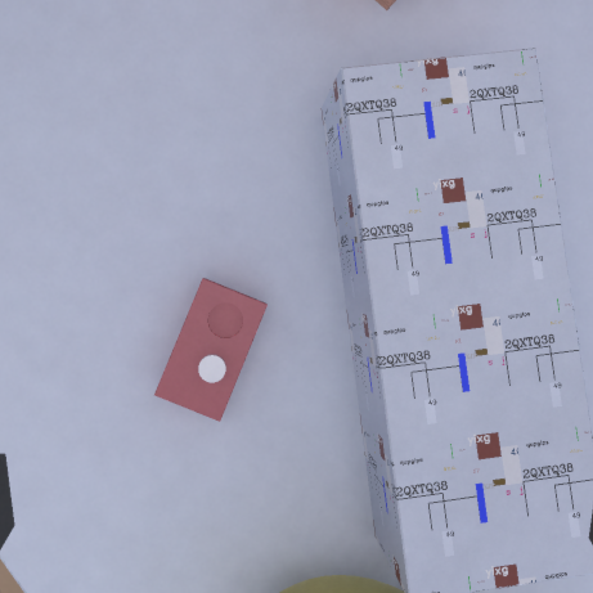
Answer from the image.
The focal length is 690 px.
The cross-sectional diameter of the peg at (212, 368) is 1.5 centimeters.
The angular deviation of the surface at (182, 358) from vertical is 90 deg.
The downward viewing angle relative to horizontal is 85 deg.
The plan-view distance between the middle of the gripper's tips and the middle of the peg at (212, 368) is 2.7 centimeters.
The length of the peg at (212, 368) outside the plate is 0.7 centimeters.
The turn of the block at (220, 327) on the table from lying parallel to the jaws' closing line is 68 deg.
